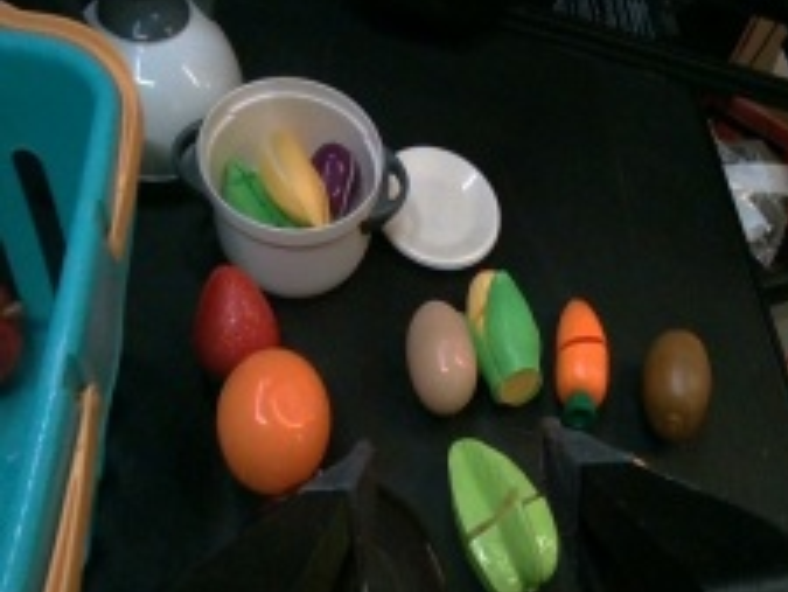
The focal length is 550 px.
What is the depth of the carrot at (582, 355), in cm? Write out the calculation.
Real span ≈ 3.5 cm
Endpoints: (555, 355), (607, 355)
Apparent span = 607 − 555 = 52 px
Depth = focal length × real span ÷ apparent span = 550 × 3.5 ÷ 52 = 37.0 cm
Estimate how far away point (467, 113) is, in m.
0.510
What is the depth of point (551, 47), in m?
0.590
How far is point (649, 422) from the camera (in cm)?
38.5
